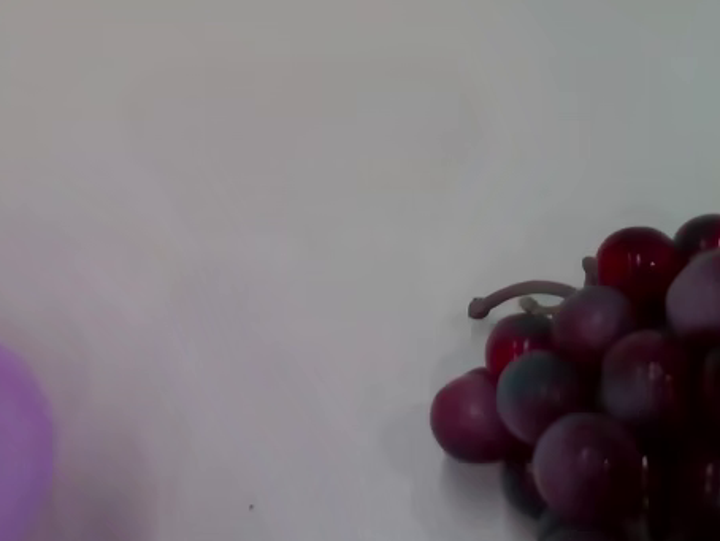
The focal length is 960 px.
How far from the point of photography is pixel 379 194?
27.6 cm

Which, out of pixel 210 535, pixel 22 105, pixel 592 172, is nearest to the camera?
pixel 210 535

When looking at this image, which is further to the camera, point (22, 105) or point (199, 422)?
point (22, 105)

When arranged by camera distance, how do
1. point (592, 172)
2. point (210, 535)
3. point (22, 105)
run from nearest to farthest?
1. point (210, 535)
2. point (592, 172)
3. point (22, 105)

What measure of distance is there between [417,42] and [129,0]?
0.105m

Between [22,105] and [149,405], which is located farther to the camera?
[22,105]

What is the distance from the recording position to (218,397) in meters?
0.251

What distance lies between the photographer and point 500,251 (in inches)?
10.37

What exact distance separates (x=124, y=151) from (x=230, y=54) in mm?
48

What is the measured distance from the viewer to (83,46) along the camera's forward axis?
1.064 feet

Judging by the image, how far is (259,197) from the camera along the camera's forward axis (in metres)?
0.281

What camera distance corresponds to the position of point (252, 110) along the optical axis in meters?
0.299

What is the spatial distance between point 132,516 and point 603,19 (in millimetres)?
201

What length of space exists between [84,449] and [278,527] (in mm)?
56

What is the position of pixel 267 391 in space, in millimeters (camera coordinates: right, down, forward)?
(-24, 31, 250)

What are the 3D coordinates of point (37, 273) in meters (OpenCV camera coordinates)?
(-0.092, 0.001, 0.277)

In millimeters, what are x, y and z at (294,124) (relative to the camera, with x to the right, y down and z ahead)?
(-20, -45, 294)

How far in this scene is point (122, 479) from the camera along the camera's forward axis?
0.245 metres

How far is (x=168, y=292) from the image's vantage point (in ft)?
0.881

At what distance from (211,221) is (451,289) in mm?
73

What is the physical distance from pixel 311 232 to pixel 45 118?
0.102 meters

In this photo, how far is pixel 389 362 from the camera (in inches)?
9.80

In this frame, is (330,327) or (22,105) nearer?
(330,327)
